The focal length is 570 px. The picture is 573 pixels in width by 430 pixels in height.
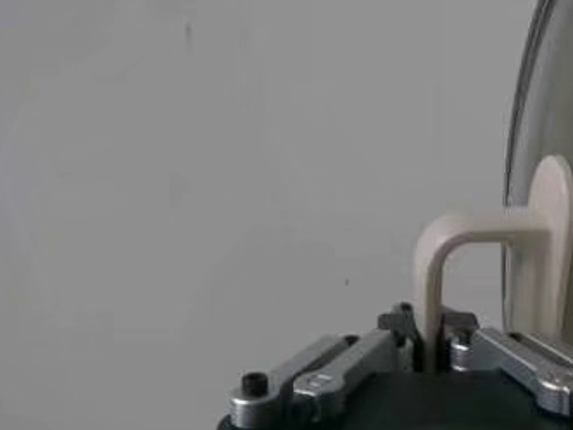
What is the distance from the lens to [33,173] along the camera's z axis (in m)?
0.563

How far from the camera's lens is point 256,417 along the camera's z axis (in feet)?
0.522

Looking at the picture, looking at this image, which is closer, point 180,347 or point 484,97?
point 484,97

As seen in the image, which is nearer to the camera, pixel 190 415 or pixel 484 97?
pixel 484 97

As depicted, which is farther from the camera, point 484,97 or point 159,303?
point 159,303

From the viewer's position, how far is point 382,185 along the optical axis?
51.0cm

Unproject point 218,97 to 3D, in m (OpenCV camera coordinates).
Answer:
(-0.058, -0.104, 0.518)

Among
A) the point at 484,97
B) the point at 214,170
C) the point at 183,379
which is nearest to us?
the point at 484,97

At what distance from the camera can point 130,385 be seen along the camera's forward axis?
0.583m

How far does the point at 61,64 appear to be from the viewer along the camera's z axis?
0.539 meters

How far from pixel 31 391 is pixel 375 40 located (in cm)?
46.4

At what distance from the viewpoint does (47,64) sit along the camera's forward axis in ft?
1.777

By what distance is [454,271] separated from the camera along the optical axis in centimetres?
51.6

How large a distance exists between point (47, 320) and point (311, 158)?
294mm

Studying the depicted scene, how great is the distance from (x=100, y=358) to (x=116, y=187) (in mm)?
165

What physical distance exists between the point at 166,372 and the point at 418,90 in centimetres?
35.3

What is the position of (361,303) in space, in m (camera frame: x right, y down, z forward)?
(0.072, 0.082, 0.532)

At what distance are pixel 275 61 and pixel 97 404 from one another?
1.206ft

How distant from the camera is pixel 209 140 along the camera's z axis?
20.75 inches

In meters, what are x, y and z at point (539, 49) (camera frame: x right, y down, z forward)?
(0.117, -0.077, 0.244)

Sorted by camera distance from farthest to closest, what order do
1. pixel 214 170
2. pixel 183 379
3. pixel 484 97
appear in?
pixel 183 379
pixel 214 170
pixel 484 97

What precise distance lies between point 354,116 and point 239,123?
10.3cm

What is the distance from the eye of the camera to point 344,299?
534 mm
